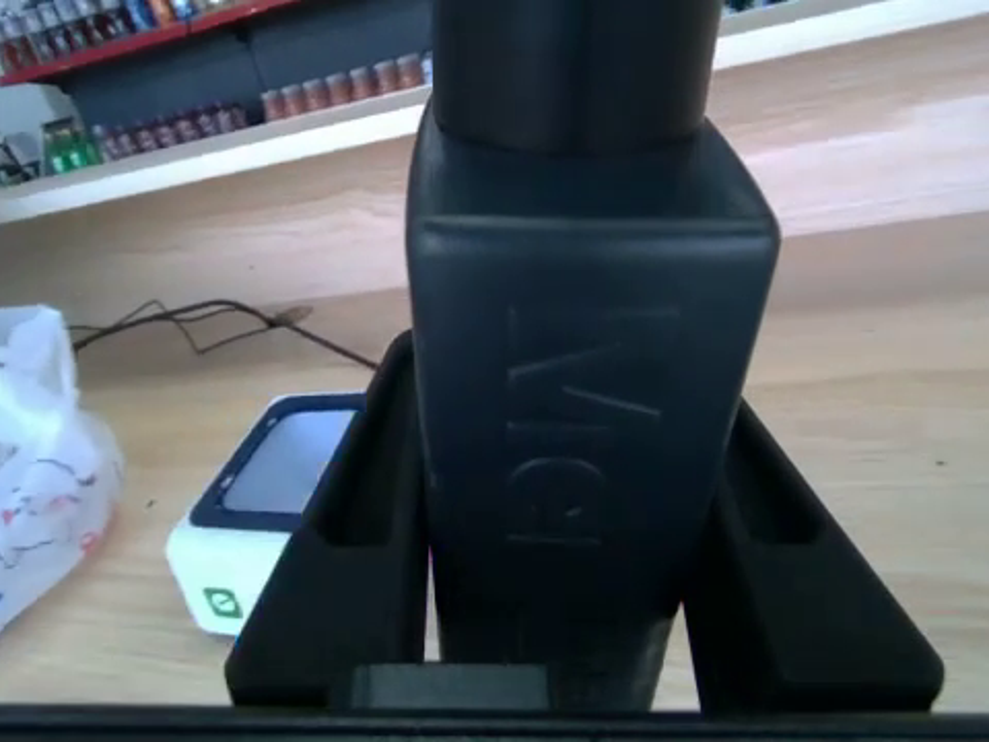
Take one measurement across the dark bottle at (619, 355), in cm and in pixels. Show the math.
Actual size ~ 3.3 cm
Endpoints: (417, 355), (748, 355)
Size in pixels = 748 - 417 = 331 px
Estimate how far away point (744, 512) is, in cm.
8.8
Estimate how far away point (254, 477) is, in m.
0.33
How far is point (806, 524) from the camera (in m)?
0.08
